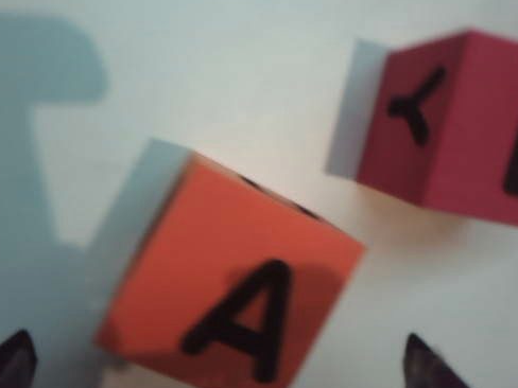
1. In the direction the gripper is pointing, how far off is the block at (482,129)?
Approximately 5.6 cm.
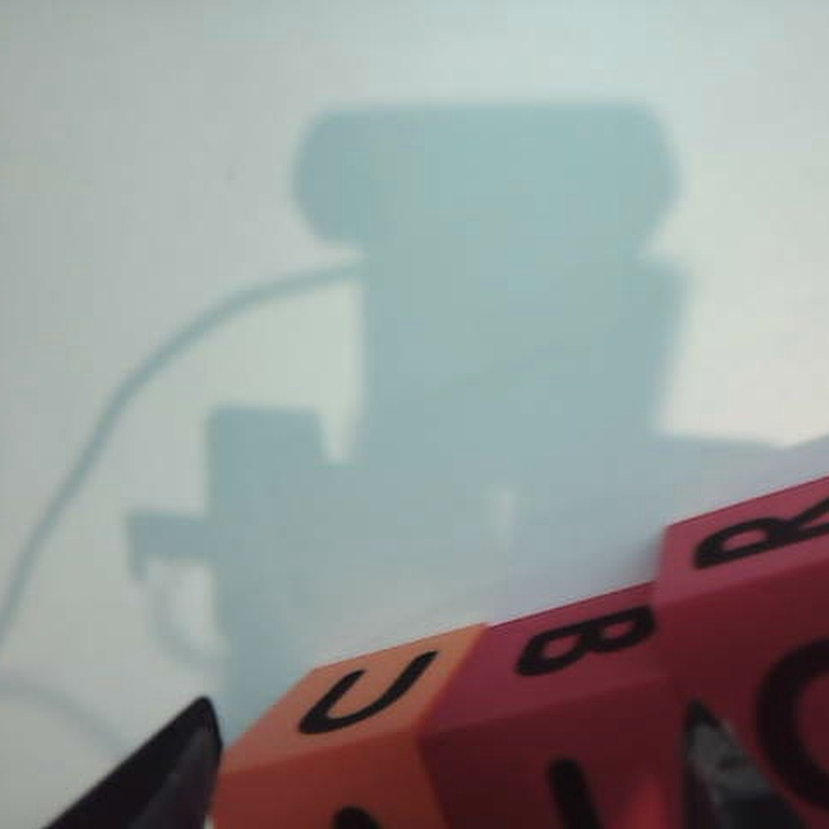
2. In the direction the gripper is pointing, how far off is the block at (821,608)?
Approximately 3.2 cm.
